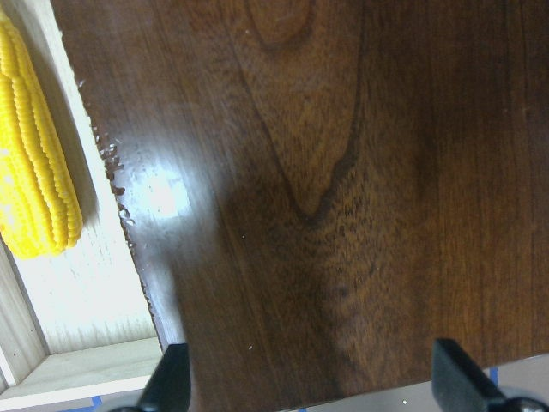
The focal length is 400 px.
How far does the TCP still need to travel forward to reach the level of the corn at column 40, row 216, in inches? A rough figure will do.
4 inches

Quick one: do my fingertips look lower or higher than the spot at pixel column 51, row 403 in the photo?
Higher

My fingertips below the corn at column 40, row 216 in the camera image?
Yes

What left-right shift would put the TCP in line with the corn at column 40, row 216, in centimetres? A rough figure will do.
Left 17 centimetres

